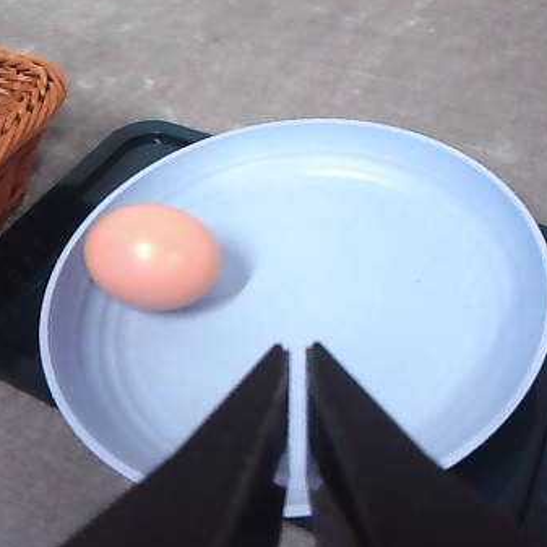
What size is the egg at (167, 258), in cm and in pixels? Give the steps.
Actual size ≈ 5.5 cm
Edge pixels: (85, 258), (221, 258)
Size in pixels = 221 - 85 = 136 px
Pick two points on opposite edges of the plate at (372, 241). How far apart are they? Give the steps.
Actual size ≈ 19.4 cm
Edge pixels: (54, 396), (539, 230)
Size in pixels = sqrt((539 - 54)^2 + (396 - 230)^2) = 513 px
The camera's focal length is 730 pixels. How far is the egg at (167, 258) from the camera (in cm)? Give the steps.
Distance = focal length * actual size / size in pixels = 730 * 5.5 / 136 = 29.5 cm
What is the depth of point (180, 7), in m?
0.52
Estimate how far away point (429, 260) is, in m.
0.32
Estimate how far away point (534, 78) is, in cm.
42.5
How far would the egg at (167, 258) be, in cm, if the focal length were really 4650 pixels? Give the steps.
Distance = focal length * actual size / size in pixels = 4650 * 5.5 / 136 = 188.1 cm
